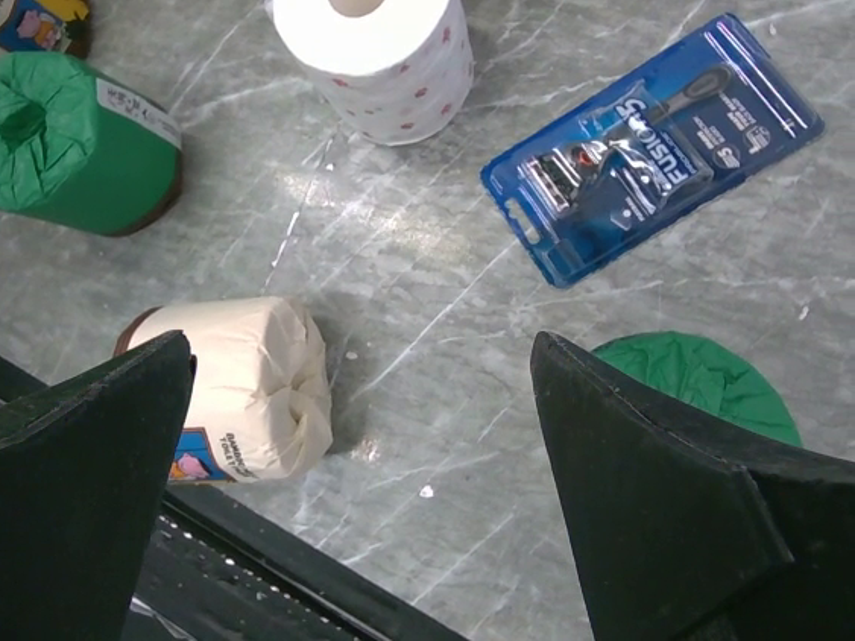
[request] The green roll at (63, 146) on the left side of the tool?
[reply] yes
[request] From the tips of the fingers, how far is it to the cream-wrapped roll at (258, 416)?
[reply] 20.1 centimeters
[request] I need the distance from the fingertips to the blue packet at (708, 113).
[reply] 35.1 centimeters
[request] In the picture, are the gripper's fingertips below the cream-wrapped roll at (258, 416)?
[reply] no
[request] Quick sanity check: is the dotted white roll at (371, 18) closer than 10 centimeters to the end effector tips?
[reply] no
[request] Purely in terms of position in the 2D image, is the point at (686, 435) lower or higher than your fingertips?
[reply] lower
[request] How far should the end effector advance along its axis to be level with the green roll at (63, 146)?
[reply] 22.3 centimeters
